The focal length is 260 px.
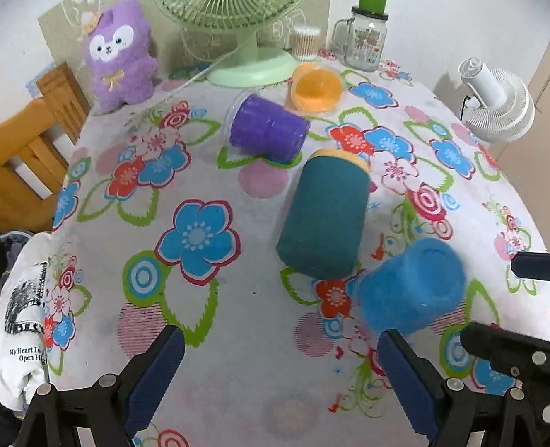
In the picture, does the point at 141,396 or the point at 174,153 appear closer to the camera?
the point at 141,396

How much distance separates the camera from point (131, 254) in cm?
23.6

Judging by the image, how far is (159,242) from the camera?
24.2 centimetres

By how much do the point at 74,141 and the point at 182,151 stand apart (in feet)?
1.083

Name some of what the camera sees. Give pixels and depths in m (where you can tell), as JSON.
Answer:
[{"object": "light blue cup", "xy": [411, 285], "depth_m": 0.135}, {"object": "wooden chair", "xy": [16, 151]}, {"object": "orange cup", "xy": [316, 86], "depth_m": 0.325}, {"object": "green lid", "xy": [373, 1]}, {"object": "purple plush toy", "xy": [121, 53]}, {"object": "green fan", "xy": [235, 18]}]

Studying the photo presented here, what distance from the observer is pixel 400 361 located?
8.0 centimetres

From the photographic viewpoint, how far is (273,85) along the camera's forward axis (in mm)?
399

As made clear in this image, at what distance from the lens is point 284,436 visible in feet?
0.491

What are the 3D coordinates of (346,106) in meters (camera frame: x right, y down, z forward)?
(0.112, -0.190, 0.364)

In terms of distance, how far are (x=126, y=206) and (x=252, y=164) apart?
160mm

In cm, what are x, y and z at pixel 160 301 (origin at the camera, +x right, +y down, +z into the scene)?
(-10.7, 7.0, 21.1)

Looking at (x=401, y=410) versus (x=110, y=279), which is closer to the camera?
(x=401, y=410)

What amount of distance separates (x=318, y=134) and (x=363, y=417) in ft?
1.055

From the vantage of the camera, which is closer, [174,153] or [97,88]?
[174,153]

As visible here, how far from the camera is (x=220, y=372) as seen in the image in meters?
0.179

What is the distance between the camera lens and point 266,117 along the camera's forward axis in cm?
25.1

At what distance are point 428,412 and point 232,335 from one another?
17.0 cm

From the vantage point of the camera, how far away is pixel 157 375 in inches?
3.00
